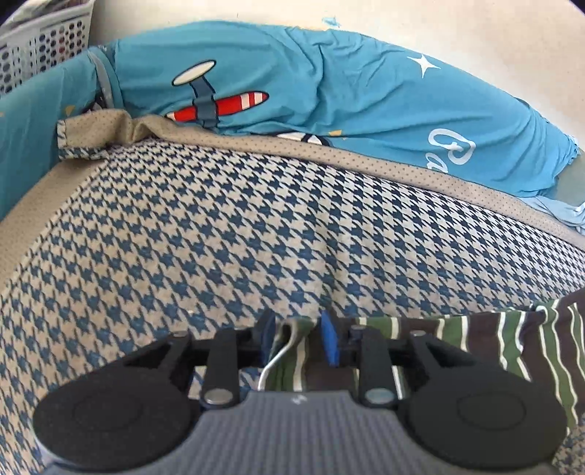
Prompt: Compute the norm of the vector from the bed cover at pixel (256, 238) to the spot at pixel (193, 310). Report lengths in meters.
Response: 0.093

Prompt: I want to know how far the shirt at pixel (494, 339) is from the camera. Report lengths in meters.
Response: 0.210

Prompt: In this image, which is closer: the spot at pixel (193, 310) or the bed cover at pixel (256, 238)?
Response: spot at pixel (193, 310)

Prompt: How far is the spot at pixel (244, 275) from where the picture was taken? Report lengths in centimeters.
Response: 23.7

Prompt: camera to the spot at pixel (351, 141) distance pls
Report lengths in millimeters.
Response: 349

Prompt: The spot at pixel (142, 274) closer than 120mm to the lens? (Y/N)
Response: N.

